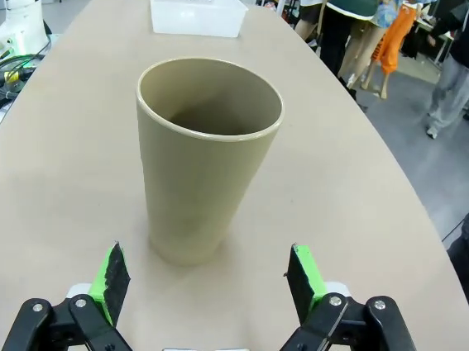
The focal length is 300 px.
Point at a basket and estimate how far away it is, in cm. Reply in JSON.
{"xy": [193, 9], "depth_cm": 57.1}
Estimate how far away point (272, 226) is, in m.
0.299
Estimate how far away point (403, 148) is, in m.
1.993
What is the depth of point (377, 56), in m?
2.362
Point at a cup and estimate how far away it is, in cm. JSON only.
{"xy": [208, 161], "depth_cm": 15.0}
